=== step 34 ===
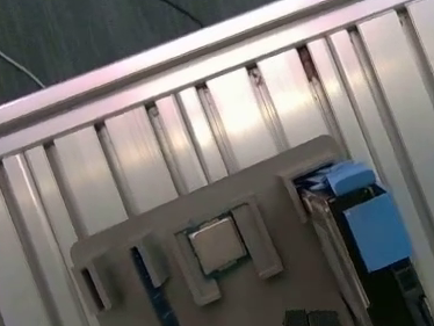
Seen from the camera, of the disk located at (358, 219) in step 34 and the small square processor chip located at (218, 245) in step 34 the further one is the small square processor chip.
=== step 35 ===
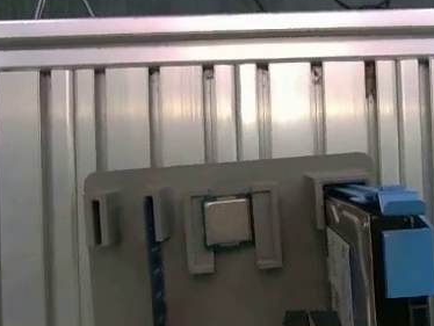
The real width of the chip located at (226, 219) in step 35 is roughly 3.2 centimetres.
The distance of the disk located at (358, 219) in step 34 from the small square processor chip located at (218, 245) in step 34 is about 16.1 centimetres.
